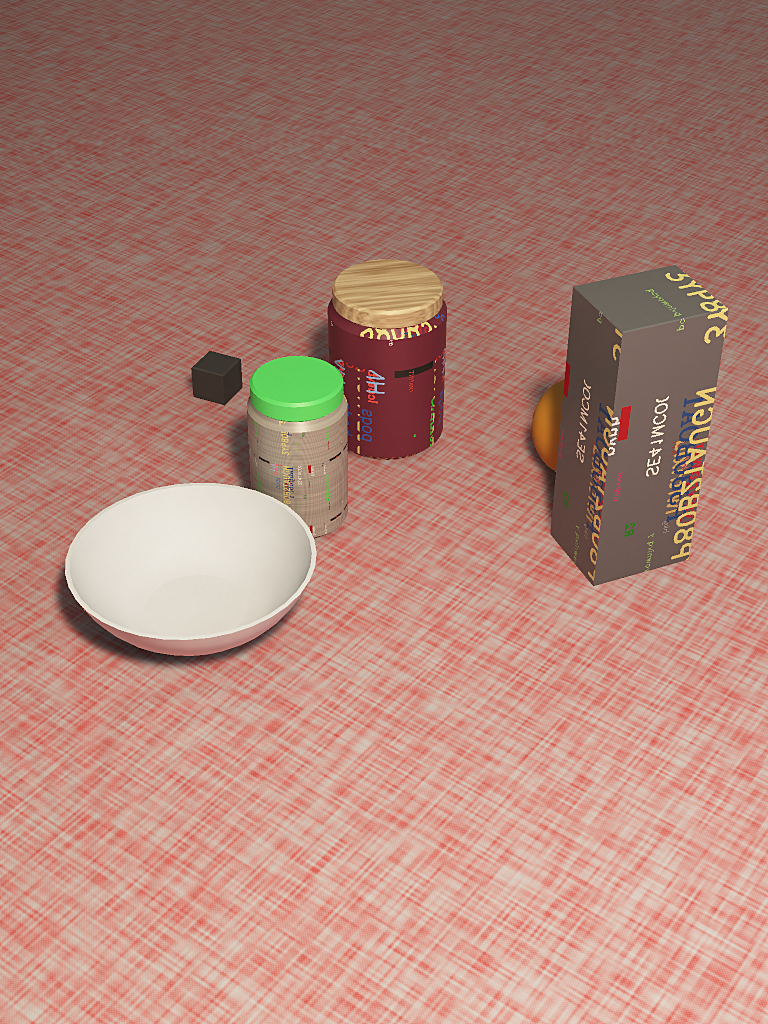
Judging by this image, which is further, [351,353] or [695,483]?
[351,353]

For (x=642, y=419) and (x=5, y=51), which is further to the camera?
(x=5, y=51)

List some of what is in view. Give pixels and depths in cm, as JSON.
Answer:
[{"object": "block", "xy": [217, 377], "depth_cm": 121.0}, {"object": "jar", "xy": [389, 355], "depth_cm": 110.5}]

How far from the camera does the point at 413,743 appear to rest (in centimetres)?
93.4

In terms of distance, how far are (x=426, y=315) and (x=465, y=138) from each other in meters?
0.587

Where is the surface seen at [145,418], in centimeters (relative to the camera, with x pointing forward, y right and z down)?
(120.9, -18.4, -7.2)

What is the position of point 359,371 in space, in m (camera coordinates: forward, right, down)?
(1.119, -0.018, -0.101)

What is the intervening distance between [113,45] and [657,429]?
3.585 feet

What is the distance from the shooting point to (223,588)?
104.1cm

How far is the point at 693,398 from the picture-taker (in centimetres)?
98.7

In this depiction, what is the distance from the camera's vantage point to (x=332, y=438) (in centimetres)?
104.2

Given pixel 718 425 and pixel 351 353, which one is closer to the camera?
pixel 351 353

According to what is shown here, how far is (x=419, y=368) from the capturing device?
112.0cm

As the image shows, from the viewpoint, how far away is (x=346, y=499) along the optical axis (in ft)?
3.584

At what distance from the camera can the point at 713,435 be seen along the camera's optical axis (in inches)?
47.11

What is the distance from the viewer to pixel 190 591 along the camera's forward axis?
1.038m

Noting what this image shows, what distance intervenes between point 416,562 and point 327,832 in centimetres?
24.7

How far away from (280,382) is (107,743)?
0.266 meters
